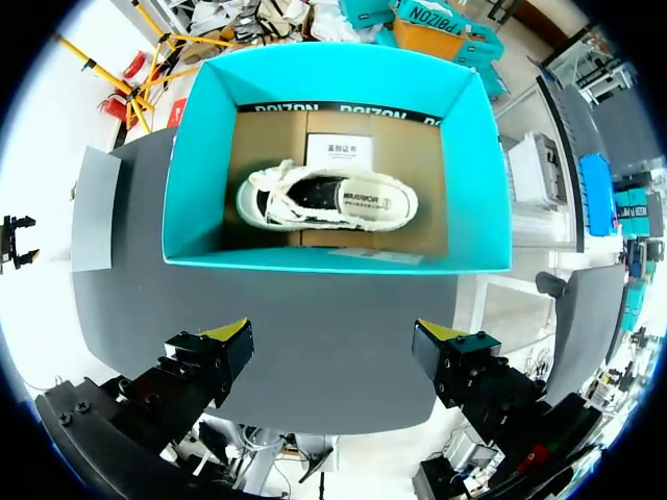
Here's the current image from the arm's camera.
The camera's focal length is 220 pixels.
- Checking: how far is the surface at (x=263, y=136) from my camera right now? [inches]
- 13.4 inches.
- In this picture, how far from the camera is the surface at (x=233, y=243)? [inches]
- Looks like 13.5 inches.
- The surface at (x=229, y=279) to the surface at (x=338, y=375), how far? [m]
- Close to 0.260 meters.
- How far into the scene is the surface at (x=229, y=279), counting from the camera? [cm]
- 35.1 centimeters or so.
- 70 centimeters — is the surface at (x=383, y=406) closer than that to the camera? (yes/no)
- Yes.
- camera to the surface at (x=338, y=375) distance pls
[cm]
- Depth: 35.4 centimeters.
